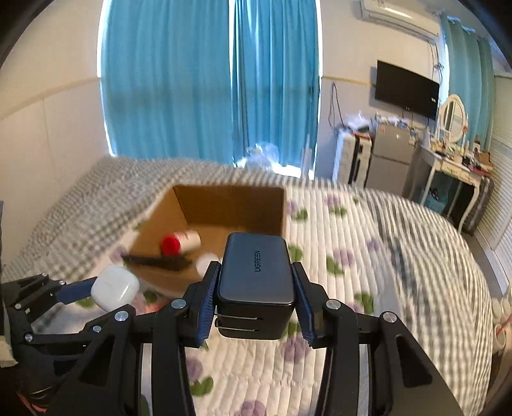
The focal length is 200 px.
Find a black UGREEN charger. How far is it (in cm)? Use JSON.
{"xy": [255, 293], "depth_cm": 8.8}
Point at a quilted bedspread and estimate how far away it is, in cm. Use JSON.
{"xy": [379, 252], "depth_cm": 30.6}
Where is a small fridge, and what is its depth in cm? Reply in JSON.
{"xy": [393, 145], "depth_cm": 127.8}
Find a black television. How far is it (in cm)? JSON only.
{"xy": [400, 87], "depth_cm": 116.9}
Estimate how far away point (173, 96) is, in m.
1.12
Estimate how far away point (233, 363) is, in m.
0.22
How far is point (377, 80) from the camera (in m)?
1.25
